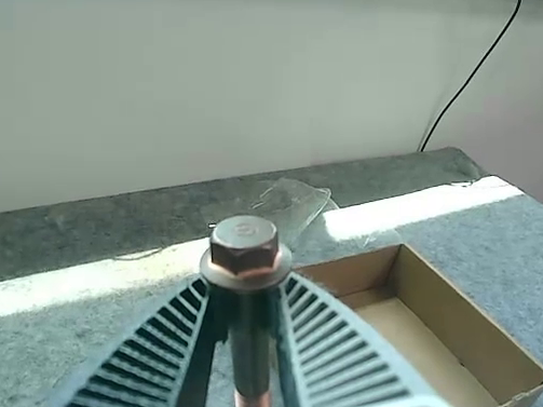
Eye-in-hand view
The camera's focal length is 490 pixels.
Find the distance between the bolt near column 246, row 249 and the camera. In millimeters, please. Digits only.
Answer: 118
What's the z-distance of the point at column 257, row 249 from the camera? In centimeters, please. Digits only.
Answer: 11.8
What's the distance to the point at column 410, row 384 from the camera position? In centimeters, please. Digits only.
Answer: 8.6
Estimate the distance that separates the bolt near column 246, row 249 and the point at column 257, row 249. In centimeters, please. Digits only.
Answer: 0.3
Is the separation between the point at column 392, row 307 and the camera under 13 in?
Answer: no
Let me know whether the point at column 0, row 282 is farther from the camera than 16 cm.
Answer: yes
